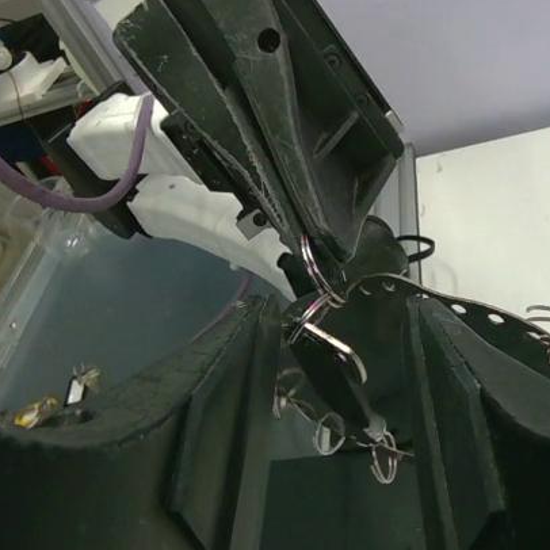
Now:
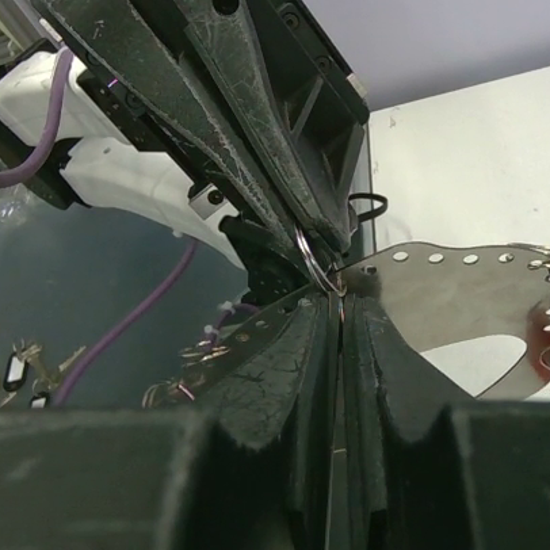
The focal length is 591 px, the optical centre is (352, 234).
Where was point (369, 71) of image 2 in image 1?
[417, 118]
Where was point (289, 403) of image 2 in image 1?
on the gripper
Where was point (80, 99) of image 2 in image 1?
[161, 142]
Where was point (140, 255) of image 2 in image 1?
[194, 288]
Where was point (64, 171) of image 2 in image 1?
[131, 203]
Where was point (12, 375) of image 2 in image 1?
[72, 397]
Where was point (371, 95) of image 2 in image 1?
[418, 140]
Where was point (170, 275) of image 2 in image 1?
[222, 308]
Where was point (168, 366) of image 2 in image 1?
hidden
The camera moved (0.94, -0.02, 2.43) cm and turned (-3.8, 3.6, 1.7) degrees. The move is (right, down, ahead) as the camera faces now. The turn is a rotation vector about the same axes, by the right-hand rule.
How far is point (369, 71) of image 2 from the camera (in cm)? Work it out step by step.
Same point in image 1: (417, 118)
Lens distortion: small
With the camera's turn undone = (417, 118) rotated by (3.8, -3.6, -1.7) degrees = (376, 76)
Disparity in x = 376 - 369 = 7 px, too small to triangulate
Depth ≈ 67.1 cm
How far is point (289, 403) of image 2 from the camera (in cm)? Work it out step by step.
Same point in image 1: it moves with the camera, so can't triangulate
Depth ≈ 8.0 cm
